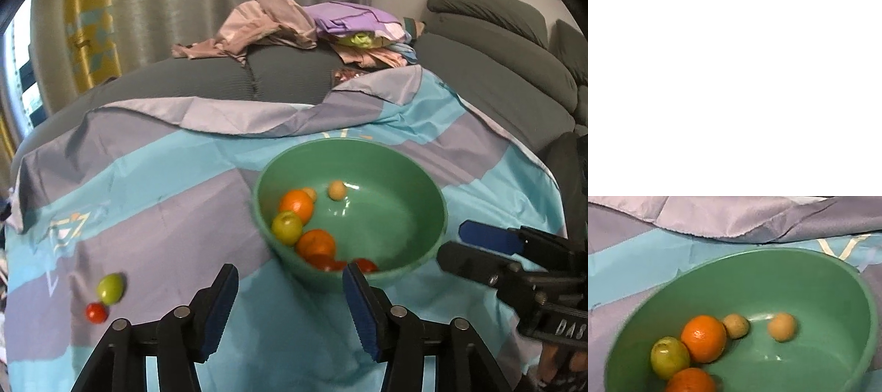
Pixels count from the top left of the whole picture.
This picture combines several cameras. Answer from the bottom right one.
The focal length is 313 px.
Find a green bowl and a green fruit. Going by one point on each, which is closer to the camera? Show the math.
Green bowl: at (850, 311), depth ≈ 22.2 cm
Green fruit: at (670, 357), depth ≈ 26.8 cm
Compare the depths: 22.2 < 26.8
Answer: green bowl
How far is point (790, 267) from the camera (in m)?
0.267
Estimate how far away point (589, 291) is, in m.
0.529
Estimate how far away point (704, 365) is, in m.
0.299
